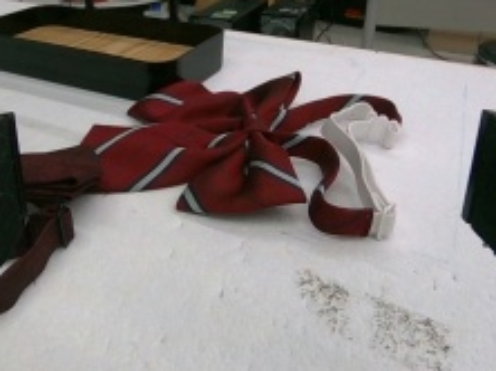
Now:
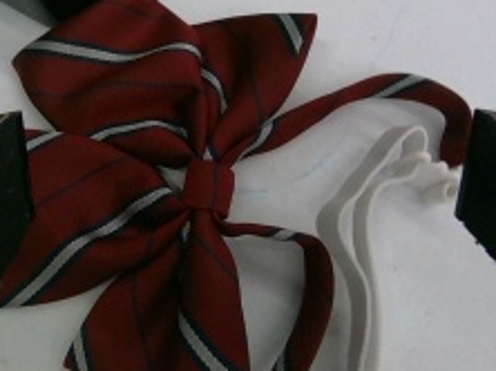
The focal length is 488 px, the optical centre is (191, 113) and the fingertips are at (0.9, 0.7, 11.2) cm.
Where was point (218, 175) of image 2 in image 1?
[261, 121]
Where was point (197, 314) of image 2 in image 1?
[265, 157]
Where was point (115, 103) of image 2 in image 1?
[193, 112]
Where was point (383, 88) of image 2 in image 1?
[345, 102]
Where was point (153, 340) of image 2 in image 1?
[237, 180]
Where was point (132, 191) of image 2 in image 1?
[209, 139]
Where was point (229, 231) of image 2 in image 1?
[272, 140]
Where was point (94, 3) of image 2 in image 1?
[175, 82]
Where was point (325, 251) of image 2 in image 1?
[329, 143]
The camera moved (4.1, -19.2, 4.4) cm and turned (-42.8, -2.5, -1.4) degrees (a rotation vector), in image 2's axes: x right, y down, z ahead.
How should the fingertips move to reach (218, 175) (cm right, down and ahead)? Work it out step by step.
Same point in image 1: (261, 121)
Lens distortion: small
Without the rotation = (261, 121) rotated by (42.8, 2.5, 1.4) degrees = (317, -323)
Shift in y = -323 − 175 = -498 px
Pixels from centre = -323 − 113 = -436 px
Depth = (focal length × move down − pixels from centre × move ahead) ÷ shift = (488 × (-19.2) − (-436) × 4.4) ÷ (-498) = (-9369.6 − (-1918.4)) ÷ (-498) = -7451.2 ÷ (-498) = 15.0 cm
Right of the camera = (x − centre x) × depth ÷ focal length = (218 − 191) × 15.0 ÷ 488 = 0.8 cm
Down from the camera = (y − centre y) × depth ÷ focal length = (175 − 113) × 15.0 ÷ 488 = 1.9 cm
From the fingertips = (right, down, depth) − fingertips = (0.8, 1.9, 15.0) − (0.9, 0.7, 11.2) = (-0.1, 1.2, 3.8) cm
Is that point where the fingertips would close? no
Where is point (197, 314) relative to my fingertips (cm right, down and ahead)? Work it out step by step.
Same point in image 1: (265, 157)
Lens distortion: small
Without the rotation = (265, 157) rotated by (42.8, 2.5, 1.4) degrees = (314, -262)
Shift in y = -262 − 314 = -576 px
Pixels from centre = -262 − 113 = -375 px
Depth = (focal length × move down − pixels from centre × move ahead) ÷ shift = (488 × (-19.2) − (-375) × 4.4) ÷ (-576) = (-9369.6 − (-1650)) ÷ (-576) = -7719.6 ÷ (-576) = 13.4 cm
Right of the camera = (x − centre x) × depth ÷ focal length = (197 − 191) × 13.4 ÷ 488 = 0.2 cm
Down from the camera = (y − centre y) × depth ÷ focal length = (314 − 113) × 13.4 ÷ 488 = 5.5 cm
From the fingertips = (right, down, depth) − fingertips = (0.2, 5.5, 13.4) − (0.9, 0.7, 11.2) = (-0.7, 4.8, 2.2) cm
Is that point where the fingertips would close? no
